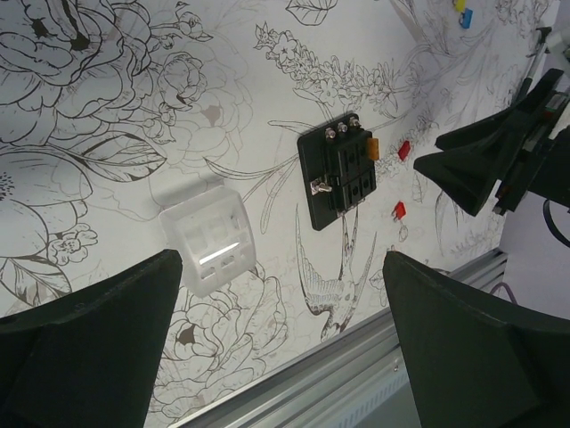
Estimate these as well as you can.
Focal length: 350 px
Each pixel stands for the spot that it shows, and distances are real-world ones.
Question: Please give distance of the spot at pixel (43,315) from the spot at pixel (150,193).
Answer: Roughly 13.4 cm.

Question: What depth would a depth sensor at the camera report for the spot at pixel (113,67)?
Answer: It's about 17.5 cm away.

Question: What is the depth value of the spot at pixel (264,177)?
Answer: It's roughly 25.8 cm from the lens.

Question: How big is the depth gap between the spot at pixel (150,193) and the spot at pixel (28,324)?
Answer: About 13.4 cm.

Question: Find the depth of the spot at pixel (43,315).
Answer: 7.7 cm, roughly.

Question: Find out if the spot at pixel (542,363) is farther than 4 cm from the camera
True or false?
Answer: True.

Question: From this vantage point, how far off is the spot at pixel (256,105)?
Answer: Somewhere near 23.7 cm.

